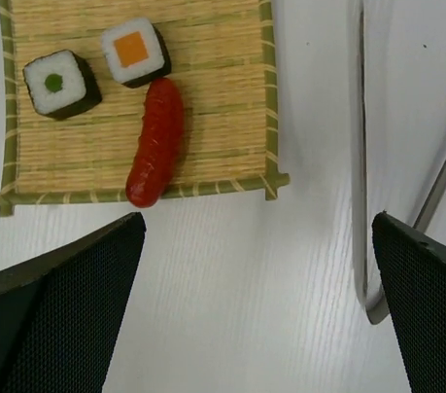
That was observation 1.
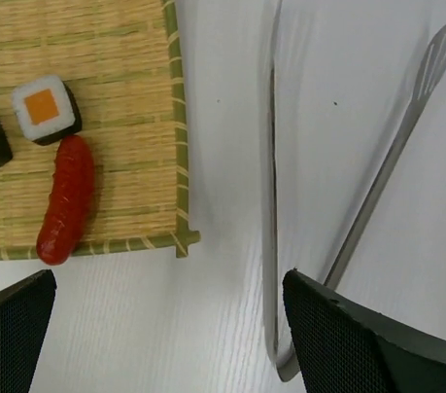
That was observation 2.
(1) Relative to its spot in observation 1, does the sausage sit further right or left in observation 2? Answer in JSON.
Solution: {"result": "left"}
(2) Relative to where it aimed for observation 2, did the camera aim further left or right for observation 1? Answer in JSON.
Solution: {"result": "left"}
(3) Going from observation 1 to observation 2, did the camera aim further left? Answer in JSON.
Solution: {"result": "no"}
